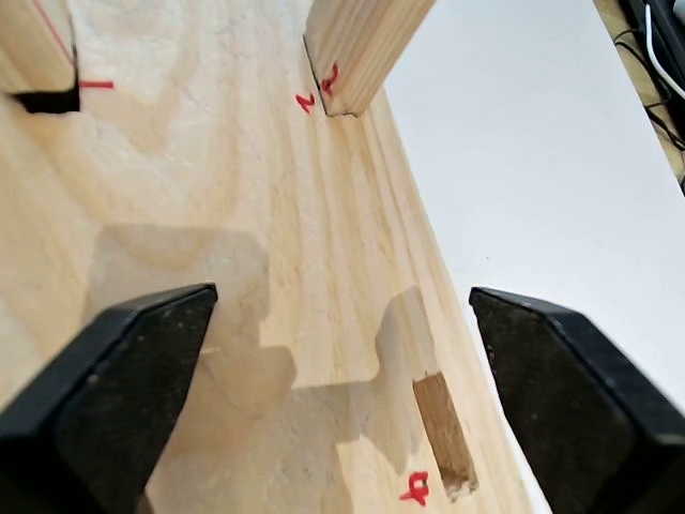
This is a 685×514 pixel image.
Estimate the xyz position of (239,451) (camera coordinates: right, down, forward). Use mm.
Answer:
(-28, 48, 90)

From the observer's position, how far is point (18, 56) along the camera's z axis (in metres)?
0.082

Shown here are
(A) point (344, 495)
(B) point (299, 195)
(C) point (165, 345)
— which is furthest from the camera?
(B) point (299, 195)

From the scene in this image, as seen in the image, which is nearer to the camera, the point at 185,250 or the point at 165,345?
the point at 165,345

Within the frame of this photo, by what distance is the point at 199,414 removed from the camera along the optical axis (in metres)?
0.089

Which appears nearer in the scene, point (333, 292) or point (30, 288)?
point (30, 288)

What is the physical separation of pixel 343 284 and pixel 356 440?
0.052 m

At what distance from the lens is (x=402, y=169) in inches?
5.64

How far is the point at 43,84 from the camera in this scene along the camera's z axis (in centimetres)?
9.0

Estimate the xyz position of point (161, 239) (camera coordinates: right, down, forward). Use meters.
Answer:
(-0.054, -0.011, 0.098)

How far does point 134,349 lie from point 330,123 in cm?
11.2

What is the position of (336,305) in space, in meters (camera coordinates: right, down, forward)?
(-0.002, 0.010, 0.115)

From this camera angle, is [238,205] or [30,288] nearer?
[30,288]

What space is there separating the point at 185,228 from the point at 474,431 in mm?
122

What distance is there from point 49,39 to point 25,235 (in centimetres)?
5.2

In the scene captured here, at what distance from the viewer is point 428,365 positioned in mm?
121

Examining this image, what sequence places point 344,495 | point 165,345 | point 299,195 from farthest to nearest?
point 299,195, point 344,495, point 165,345

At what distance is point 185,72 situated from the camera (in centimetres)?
11.6

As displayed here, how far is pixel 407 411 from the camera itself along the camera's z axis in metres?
0.114

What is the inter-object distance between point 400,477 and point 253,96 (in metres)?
0.145

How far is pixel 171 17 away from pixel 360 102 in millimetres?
76

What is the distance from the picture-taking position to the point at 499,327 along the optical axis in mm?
87

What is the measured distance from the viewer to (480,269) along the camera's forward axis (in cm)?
16.6
